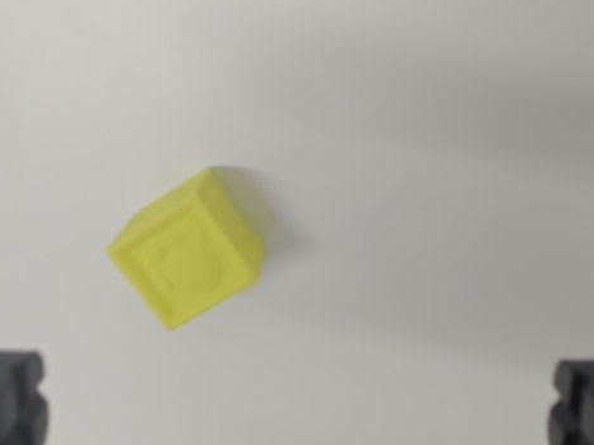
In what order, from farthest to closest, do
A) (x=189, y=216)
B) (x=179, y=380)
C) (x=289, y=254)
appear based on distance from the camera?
1. (x=179, y=380)
2. (x=289, y=254)
3. (x=189, y=216)

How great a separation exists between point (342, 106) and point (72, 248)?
17.0 centimetres

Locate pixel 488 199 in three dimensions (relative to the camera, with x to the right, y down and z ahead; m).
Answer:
(0.106, -0.013, 0.354)

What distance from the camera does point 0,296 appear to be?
37.5 cm

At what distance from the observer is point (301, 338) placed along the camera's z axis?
38.3cm

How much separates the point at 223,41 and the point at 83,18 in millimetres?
71

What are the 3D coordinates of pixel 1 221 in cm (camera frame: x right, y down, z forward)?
(-16.3, -0.1, 36.0)

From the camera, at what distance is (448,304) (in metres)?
0.37

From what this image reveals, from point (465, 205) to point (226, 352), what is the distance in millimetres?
163

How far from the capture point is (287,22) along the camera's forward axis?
0.33m

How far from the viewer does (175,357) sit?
0.39 meters

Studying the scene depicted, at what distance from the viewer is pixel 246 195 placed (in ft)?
1.17

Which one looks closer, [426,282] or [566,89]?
[566,89]

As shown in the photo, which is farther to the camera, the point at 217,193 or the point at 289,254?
the point at 289,254

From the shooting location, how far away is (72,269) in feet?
1.21

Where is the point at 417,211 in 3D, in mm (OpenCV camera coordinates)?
(67, -6, 357)

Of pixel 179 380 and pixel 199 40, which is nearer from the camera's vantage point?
pixel 199 40

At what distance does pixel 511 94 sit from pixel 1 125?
26.9 centimetres

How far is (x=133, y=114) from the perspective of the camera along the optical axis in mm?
341

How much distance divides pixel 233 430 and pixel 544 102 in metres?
0.26

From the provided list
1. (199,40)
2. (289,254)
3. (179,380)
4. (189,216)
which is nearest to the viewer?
(189,216)

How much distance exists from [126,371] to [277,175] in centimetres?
15.1

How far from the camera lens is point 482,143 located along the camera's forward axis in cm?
34.4
